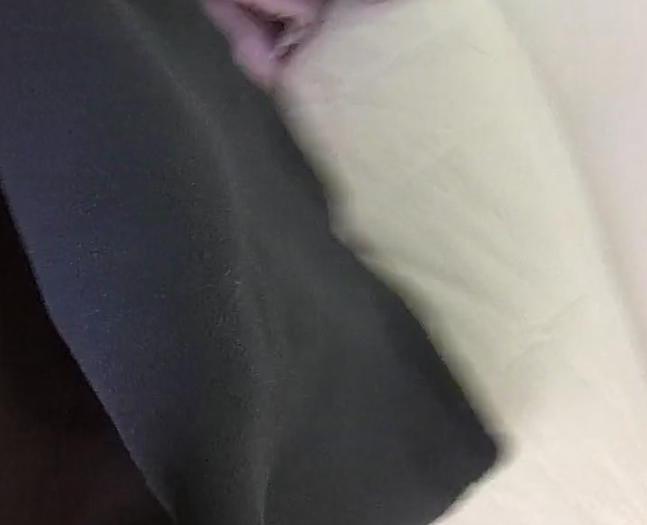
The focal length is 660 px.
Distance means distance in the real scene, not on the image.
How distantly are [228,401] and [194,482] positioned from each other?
0.015 m

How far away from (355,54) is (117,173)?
24.17 inches

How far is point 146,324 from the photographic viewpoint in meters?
0.111

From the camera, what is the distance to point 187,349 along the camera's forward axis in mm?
112

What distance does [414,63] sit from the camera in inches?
27.55

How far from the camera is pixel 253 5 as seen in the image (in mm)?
669

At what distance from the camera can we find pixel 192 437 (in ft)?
0.358

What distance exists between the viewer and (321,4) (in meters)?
0.708

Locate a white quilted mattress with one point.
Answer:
(457, 230)

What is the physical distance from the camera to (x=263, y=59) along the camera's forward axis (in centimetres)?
69.4

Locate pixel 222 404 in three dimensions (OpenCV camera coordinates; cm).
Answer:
(-1.7, 2.4, 11.2)

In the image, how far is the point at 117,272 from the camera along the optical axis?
4.41 inches

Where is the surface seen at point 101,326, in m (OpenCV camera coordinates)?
(-0.037, 0.010, 0.110)

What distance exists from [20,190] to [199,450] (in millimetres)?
56
